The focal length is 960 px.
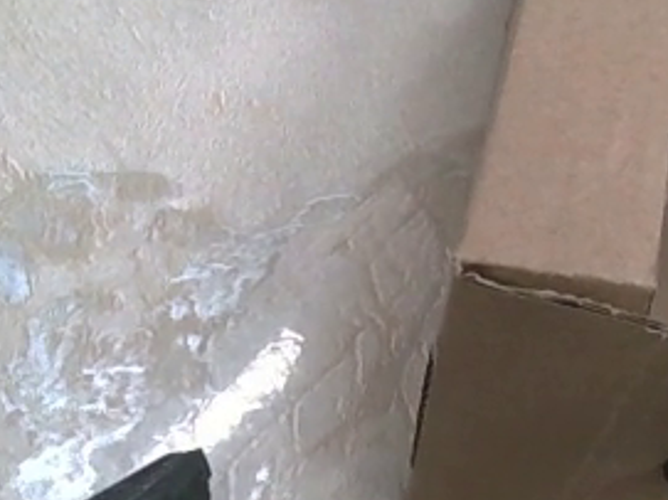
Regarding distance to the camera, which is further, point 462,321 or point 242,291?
point 242,291

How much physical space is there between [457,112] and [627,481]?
11.0 centimetres

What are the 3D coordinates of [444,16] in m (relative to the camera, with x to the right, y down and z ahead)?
(0.028, -0.058, 0.242)

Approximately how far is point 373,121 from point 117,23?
0.187ft

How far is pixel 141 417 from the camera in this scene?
173 millimetres

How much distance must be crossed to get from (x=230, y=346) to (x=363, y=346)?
26 millimetres

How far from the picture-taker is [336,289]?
0.196m

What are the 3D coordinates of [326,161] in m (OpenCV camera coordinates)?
(-0.001, -0.019, 0.211)

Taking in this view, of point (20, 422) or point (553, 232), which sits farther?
point (20, 422)

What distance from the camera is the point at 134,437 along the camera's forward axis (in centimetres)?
17.1

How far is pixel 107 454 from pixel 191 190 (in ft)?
0.184

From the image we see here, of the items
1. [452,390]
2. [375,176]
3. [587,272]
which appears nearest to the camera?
[587,272]

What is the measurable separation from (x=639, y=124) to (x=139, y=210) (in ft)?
0.350

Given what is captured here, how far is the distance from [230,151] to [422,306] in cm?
5.1

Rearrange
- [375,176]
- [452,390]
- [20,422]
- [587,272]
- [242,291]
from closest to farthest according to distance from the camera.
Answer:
[587,272] < [452,390] < [20,422] < [242,291] < [375,176]

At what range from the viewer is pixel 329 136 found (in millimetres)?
214

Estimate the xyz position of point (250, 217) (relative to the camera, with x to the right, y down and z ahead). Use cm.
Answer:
(-1.6, -0.6, 19.9)

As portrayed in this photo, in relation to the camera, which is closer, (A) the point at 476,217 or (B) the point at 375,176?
(A) the point at 476,217

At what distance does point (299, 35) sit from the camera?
0.226 meters

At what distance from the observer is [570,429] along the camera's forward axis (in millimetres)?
131

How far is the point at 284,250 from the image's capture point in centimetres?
19.7

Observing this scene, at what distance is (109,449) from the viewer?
0.555 ft

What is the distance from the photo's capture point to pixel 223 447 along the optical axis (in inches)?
6.85
